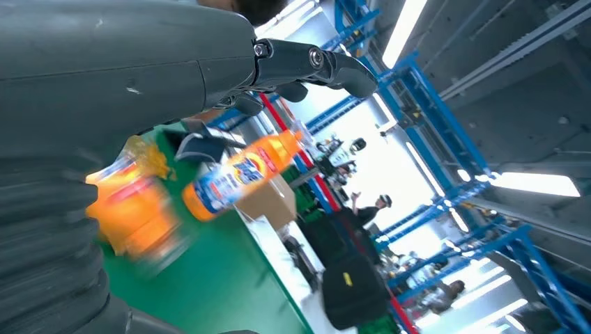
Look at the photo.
Would the spot at pixel x=270, y=168 be more than 0.9 m from the camera in this shot? (Y/N)
N

